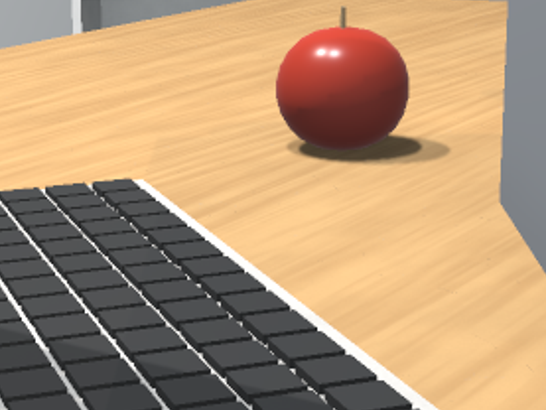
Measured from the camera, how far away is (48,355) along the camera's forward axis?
0.376 m

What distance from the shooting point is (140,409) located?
0.334 meters

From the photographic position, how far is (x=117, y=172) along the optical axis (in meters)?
0.639

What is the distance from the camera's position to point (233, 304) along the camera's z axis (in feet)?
1.340

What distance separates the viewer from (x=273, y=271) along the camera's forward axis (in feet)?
1.625
